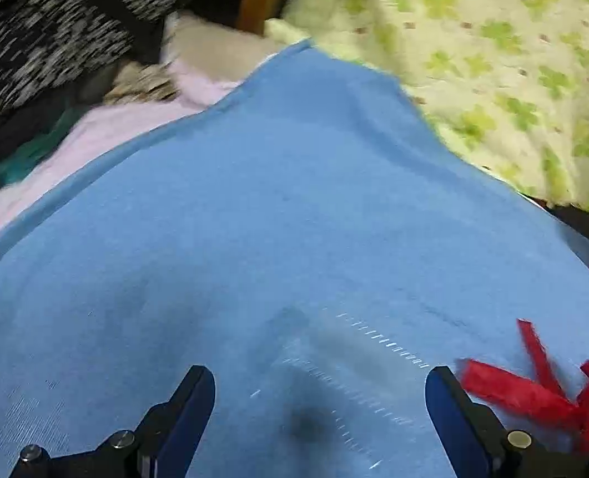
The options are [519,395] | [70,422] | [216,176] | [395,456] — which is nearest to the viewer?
[70,422]

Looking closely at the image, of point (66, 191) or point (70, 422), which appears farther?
point (66, 191)

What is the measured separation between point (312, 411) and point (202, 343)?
7.2cm

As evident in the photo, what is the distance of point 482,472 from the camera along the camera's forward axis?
0.189 ft

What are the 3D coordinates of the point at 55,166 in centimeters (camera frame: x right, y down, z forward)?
(-23.7, -8.0, 27.4)

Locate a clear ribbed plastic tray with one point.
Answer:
(352,379)

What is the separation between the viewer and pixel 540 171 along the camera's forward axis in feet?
2.280

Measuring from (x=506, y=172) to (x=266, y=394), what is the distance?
0.784 m

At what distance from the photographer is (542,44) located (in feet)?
2.096

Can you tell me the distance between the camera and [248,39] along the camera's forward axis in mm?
639

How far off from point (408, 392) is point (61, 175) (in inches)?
13.30

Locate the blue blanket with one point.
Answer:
[263,234]

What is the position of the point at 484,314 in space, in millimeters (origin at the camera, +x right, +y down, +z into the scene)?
(168, 63, 262)

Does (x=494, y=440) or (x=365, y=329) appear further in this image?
(x=365, y=329)

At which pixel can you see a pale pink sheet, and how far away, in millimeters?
(79, 149), 305 millimeters

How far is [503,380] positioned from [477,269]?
14.5 cm

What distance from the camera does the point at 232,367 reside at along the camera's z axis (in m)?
0.174

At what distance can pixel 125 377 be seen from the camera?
152 millimetres

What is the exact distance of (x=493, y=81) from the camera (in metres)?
0.718

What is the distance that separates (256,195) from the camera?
30.4cm

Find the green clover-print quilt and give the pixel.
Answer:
[540, 40]
